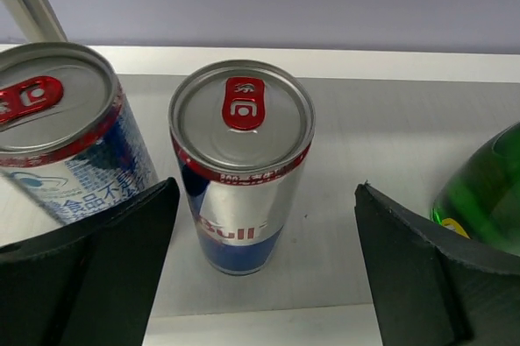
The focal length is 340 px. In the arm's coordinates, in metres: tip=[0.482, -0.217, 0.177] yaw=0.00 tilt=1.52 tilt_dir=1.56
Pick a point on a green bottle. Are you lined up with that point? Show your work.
Green bottle: pixel (500, 201)
Where the gripper would land if lowered straight down: (265, 190)
Offset right in the image ~ 0.130 m
Offset up in the image ~ 0.015 m (measured in the arm's xy plane; from this camera angle, the point appears below the landing spot)
Image right, in the arm's axes = (cos(yaw), sin(yaw)) = (cos(0.00), sin(0.00)) = (1.000, 0.000)
Image up, in the arm's axes = (-sin(yaw), cos(yaw)) = (0.000, 1.000)
Move = offset right * image right + offset up * image up = 0.130 * (1.000, 0.000) + 0.015 * (0.000, 1.000) = (0.130, 0.015) m
Target = tip + move = (0.482, -0.217) + (0.130, 0.015) = (0.612, -0.202) m
Distance to move = sqrt(0.130**2 + 0.015**2) = 0.131 m
Lined up (within 0.02 m)? 0.131 >= 0.02, so no
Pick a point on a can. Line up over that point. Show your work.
Can: pixel (242, 118)
Where the gripper would land if lowered straight down: (265, 190)
Offset right in the image ~ -0.012 m
Offset up in the image ~ 0.004 m
Image right, in the arm's axes = (cos(yaw), sin(yaw)) = (cos(0.00), sin(0.00)) = (1.000, 0.000)
Image up, in the arm's axes = (-sin(yaw), cos(yaw)) = (0.000, 1.000)
Move = offset right * image right + offset up * image up = -0.012 * (1.000, 0.000) + 0.004 * (0.000, 1.000) = (-0.012, 0.004) m
Target = tip + move = (0.482, -0.217) + (-0.012, 0.004) = (0.470, -0.213) m
Distance to move = sqrt((-0.012)**2 + 0.004**2) = 0.013 m
Lined up before the move (within 0.02 m)? 0.013 < 0.02, so yes
